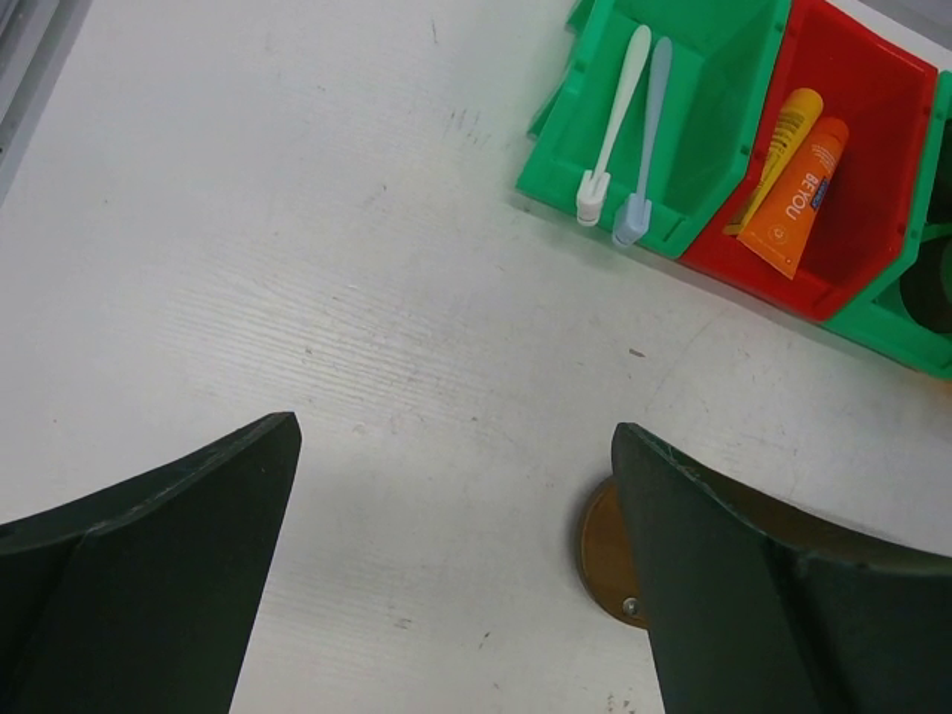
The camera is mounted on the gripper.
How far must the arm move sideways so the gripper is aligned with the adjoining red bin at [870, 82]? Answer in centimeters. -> 27.8 right
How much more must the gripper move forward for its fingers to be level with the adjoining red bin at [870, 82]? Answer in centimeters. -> 33.1
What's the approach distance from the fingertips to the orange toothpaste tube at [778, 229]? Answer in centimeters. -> 23.7
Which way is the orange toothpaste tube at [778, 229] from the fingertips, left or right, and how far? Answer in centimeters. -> 20.6 right
